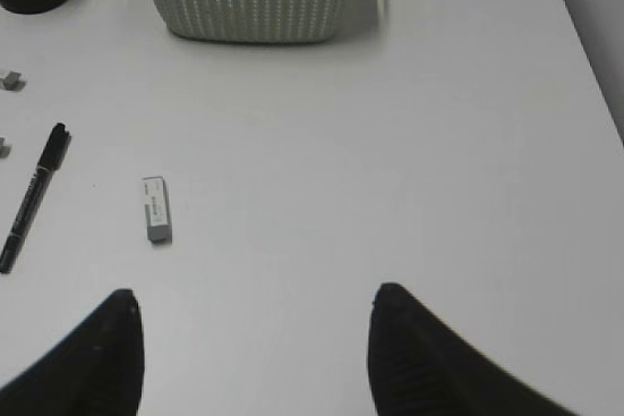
What side-to-side motion aligns the claw with the basket at 232,3?

Left by 1.4 cm.

What side-to-side motion aligns the claw with the eraser at 154,186?
1: right by 7.4 cm
2: left by 7.4 cm

2

What side-to-side motion aligns the claw with the black pen at 49,163?
1: left by 15.9 cm
2: right by 15.9 cm

1

Would moving the gripper 90 cm in its pointing direction leave it still before the basket at 232,3?
1: Yes
2: No

2

How far is the eraser at 154,186 in front of your fingers, counting only the gripper's forward direction?
1: 29.7 cm
2: 17.7 cm

1

Does the hand have to go higher or lower in its camera image to point at the basket at 232,3?
1: down
2: up

2

From the tips of the fingers, how far forward along the approach axis is the black pen at 49,163?
1: 69.4 cm
2: 32.2 cm
3: 6.9 cm
4: 14.9 cm

2

